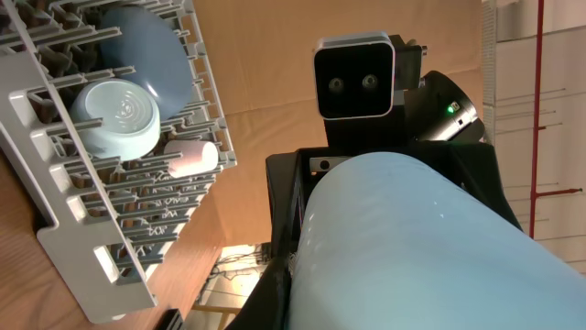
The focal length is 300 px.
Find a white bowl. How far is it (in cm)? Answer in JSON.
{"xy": [113, 100], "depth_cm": 39.5}
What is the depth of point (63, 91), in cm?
39.5
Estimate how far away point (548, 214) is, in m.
3.225
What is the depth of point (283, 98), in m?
0.793
